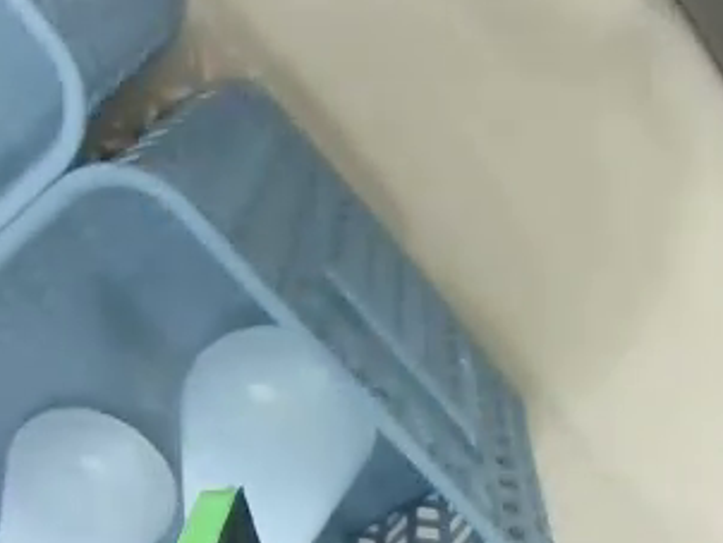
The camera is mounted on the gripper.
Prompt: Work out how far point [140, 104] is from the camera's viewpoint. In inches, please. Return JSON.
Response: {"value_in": 12.8}

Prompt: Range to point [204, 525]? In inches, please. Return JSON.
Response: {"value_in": 5.3}

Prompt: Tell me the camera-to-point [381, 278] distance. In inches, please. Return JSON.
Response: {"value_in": 11.7}

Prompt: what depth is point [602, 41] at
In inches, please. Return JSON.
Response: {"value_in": 11.8}

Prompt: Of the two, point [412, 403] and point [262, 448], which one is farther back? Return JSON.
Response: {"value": "point [262, 448]"}

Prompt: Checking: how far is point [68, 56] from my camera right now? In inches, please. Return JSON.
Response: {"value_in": 7.5}

